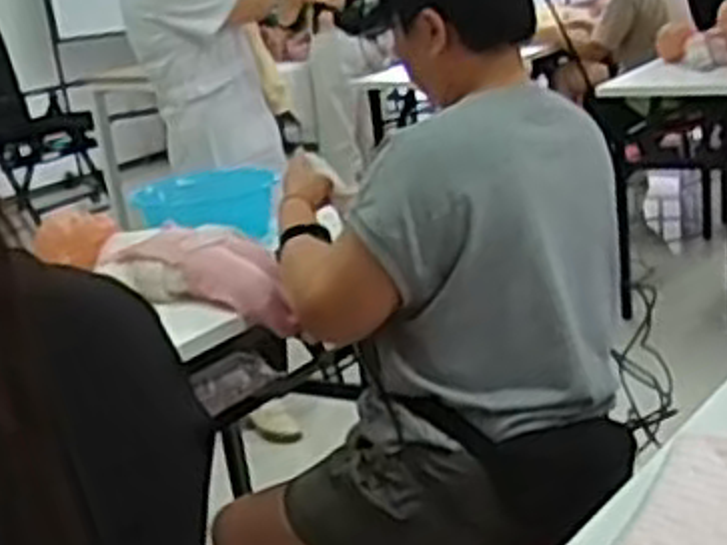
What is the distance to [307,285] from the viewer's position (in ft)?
4.771

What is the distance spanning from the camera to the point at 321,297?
144.6 centimetres

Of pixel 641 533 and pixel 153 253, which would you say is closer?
pixel 641 533

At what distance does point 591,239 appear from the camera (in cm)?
146.8

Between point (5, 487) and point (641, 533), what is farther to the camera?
point (641, 533)

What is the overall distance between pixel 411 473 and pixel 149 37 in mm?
1749

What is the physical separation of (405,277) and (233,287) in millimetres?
345

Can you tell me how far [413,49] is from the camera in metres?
1.454

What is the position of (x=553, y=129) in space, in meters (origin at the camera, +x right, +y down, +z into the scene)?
(0.236, -0.177, 1.440)

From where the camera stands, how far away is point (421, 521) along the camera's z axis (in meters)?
1.416

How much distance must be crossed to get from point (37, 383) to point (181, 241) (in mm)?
1012

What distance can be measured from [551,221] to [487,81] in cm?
18.6

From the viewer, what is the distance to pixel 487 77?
4.671ft

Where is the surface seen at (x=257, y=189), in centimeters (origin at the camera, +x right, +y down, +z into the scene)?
(-17.7, -13.9, 199.8)

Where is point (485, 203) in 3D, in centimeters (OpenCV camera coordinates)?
(14.4, -8.1, 136.2)

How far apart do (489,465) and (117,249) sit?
2.239ft

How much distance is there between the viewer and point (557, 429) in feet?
4.753

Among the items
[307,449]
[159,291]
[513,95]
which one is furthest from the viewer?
[307,449]

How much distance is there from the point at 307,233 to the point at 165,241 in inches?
12.66

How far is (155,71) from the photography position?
9.431ft

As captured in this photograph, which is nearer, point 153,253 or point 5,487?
point 5,487

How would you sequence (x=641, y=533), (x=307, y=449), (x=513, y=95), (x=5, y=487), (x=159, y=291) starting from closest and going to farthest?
(x=5, y=487), (x=641, y=533), (x=513, y=95), (x=159, y=291), (x=307, y=449)

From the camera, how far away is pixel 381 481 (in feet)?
4.759
